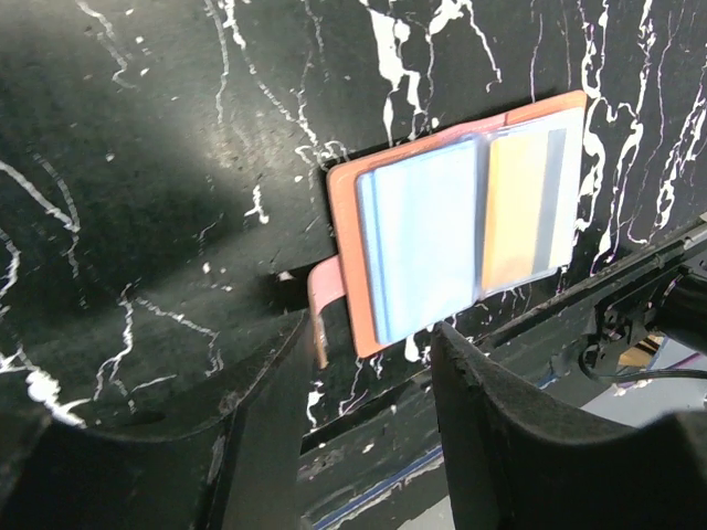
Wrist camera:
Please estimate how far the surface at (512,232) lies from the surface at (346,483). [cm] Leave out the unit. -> 18.1
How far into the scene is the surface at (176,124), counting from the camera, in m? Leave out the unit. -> 0.165
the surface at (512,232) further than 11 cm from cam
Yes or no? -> Yes
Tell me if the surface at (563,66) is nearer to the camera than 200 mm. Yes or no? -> No
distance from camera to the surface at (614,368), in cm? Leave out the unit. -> 42.4
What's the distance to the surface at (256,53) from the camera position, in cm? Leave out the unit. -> 16.9
